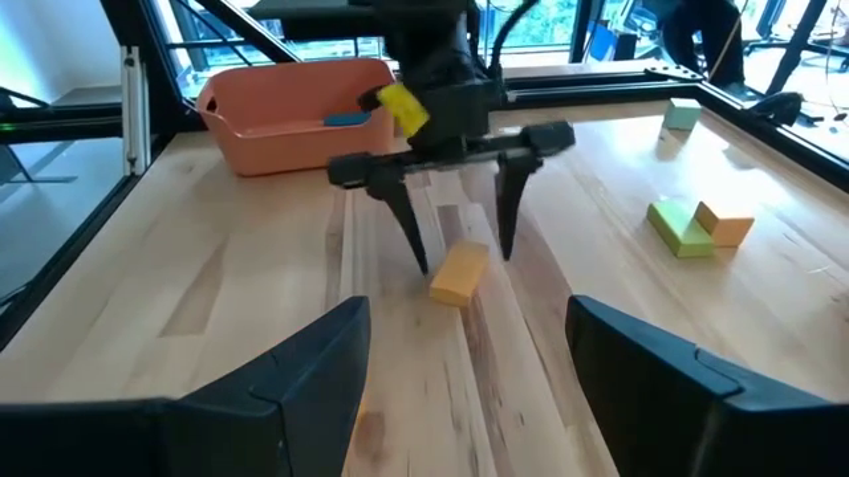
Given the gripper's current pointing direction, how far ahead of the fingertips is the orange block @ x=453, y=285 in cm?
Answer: Approx. 18.7 centimeters.
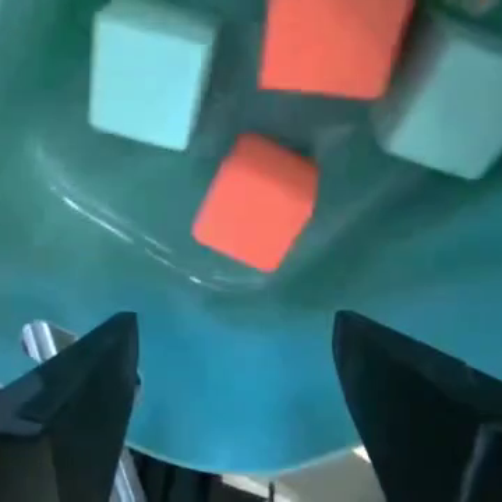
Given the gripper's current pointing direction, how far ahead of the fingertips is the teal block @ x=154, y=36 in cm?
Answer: Approx. 2.5 centimeters.
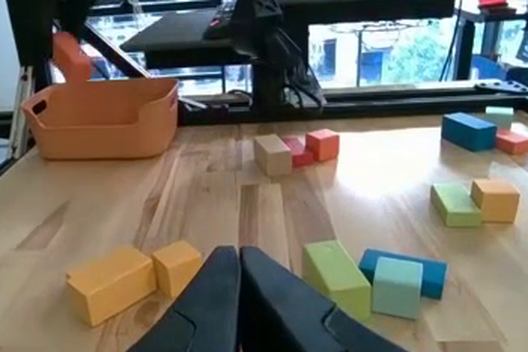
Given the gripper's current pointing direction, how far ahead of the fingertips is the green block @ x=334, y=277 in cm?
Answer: Approx. 19.5 centimeters.
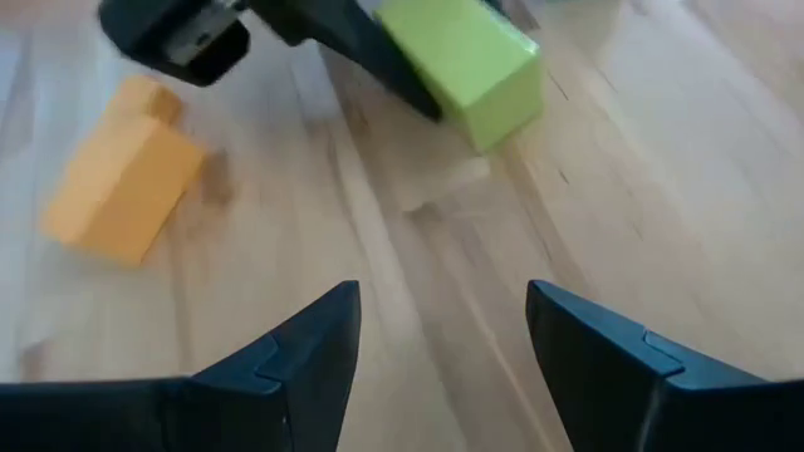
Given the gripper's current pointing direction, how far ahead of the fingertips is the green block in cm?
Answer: Approx. 4.2 centimeters.
